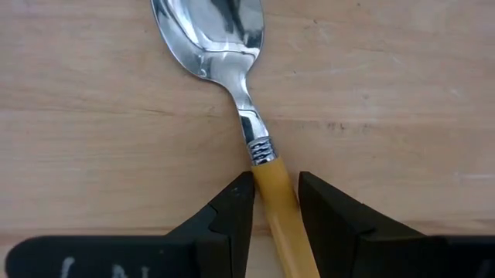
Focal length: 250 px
For the jaws to point directly at the spoon at column 231, row 53, the camera frame direction is up.
To grasp the spoon at column 231, row 53, the jaws have to slide left.
The spoon at column 231, row 53 is at a depth of 4 inches.
